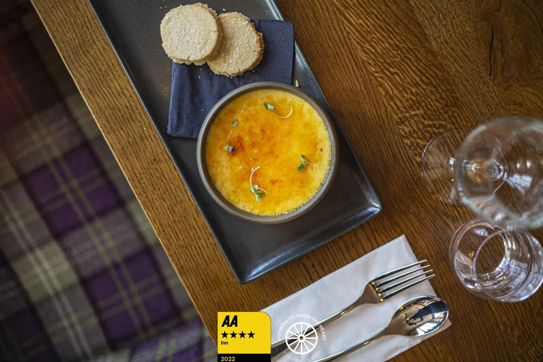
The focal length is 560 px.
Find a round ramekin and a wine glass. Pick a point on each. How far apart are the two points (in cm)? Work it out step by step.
Round ramekin: pixel (227, 203), depth: about 47.4 cm
Wine glass: pixel (442, 164), depth: about 51.2 cm
Difference in the image plane: about 19.8 cm
Depth difference = 51.2 - 47.4 = 3.8 cm
Total distance = sqrt(difference in the image plane^2 + depth difference^2) = sqrt(19.8^2 + 3.8^2) = 20.2 cm
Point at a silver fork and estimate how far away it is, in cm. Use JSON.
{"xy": [371, 295], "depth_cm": 50.6}
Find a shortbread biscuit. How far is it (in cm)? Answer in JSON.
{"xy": [237, 45], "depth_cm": 49.3}
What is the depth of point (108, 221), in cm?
63.2
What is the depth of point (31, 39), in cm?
62.9
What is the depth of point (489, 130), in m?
0.453
